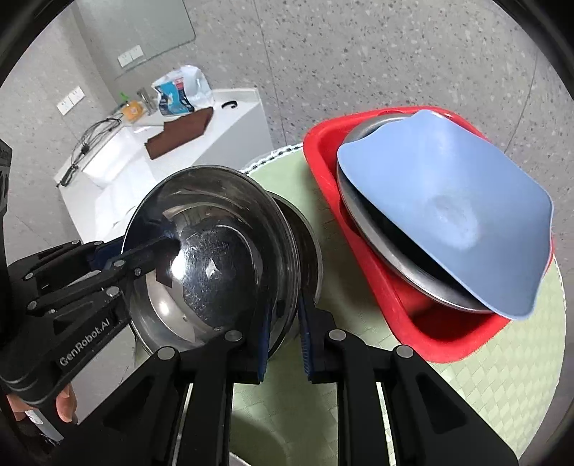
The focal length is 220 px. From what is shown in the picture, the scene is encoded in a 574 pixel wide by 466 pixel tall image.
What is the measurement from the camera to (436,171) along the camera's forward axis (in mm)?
163

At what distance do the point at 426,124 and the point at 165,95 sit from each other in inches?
26.99

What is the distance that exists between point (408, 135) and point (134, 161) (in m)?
0.630

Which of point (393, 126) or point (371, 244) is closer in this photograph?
point (371, 244)

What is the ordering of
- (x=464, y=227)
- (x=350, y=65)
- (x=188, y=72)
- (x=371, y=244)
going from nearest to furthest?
(x=371, y=244), (x=464, y=227), (x=350, y=65), (x=188, y=72)

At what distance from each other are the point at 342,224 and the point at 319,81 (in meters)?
0.434

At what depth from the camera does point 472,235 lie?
134 mm

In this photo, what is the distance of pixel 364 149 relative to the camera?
14.5 cm

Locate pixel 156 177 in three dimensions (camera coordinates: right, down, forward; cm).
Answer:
(-27.9, -13.6, 42.0)

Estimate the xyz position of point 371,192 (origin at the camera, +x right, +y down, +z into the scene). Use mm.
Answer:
(55, -29, 127)

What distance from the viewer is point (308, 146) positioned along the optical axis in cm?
16.2

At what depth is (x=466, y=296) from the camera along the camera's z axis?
8.2 cm

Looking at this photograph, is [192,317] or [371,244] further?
[192,317]

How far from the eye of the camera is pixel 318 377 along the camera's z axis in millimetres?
65

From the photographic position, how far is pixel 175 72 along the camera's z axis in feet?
1.475

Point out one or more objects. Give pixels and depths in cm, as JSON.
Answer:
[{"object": "steel bowl", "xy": [215, 247], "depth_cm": 15.9}, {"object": "stacked bowls", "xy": [309, 251], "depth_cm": 14.6}]

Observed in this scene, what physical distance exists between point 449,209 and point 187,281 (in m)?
0.224

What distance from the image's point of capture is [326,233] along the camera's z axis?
0.208 meters
